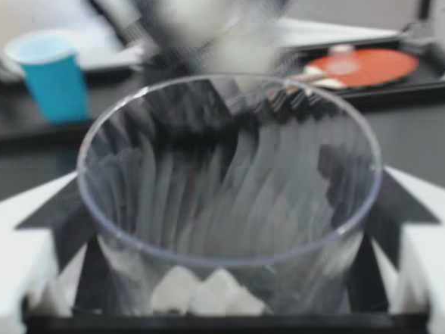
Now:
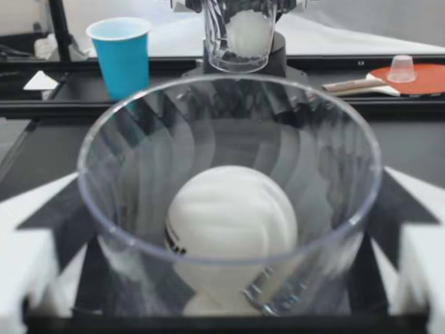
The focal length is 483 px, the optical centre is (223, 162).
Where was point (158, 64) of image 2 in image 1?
[95, 77]
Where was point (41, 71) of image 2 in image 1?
out of view
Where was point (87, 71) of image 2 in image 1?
[20, 96]
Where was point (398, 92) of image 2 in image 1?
[344, 85]
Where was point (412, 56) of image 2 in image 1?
[351, 44]
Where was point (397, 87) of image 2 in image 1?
[343, 80]
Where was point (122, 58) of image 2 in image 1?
[54, 81]
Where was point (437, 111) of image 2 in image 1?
[381, 101]
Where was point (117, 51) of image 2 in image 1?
[48, 75]
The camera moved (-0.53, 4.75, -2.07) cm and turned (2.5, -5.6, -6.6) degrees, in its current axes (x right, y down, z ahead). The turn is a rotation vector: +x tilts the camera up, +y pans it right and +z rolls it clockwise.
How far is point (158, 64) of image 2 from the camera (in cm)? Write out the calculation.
Match in image 1: (95, 77)
Lens distortion: small
With the camera's turn undone = (95, 77) rotated by (-2.5, 5.6, 6.6) degrees = (154, 89)
Disparity in y = 89 − 64 = 25 px
Pixels from centre = 89 − 162 = -73 px
Depth = (focal length × move down − pixels from centre × move ahead) / disparity = (483 × 4.75 − (-73) × (-2.07)) / 25 = (2294.25 − 151.11) / 25 = 2143.14 / 25 = 85.7 cm
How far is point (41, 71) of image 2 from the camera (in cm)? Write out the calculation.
Match in image 1: out of view, so can't triangulate
Depth ≈ 85.4 cm
